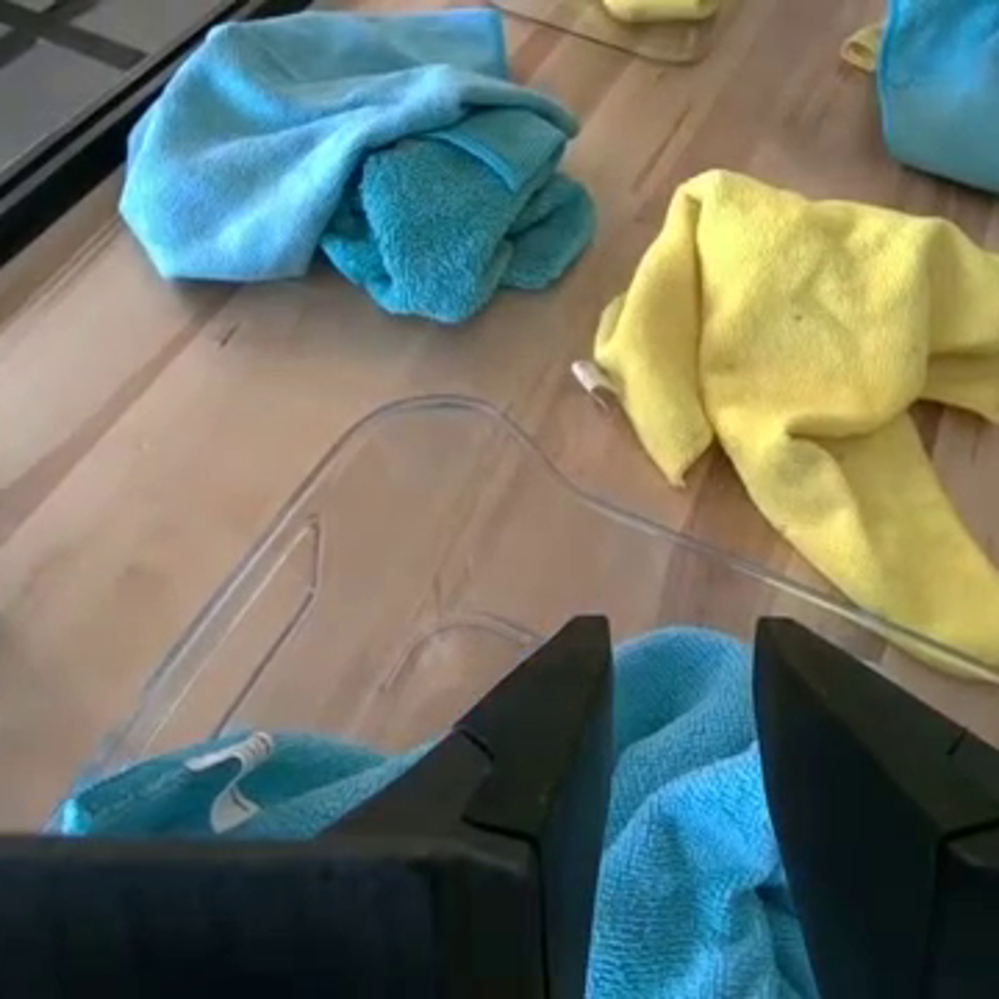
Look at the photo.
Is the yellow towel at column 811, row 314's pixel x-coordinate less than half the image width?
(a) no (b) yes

(a) no

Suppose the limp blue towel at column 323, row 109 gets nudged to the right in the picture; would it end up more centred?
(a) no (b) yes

(b) yes

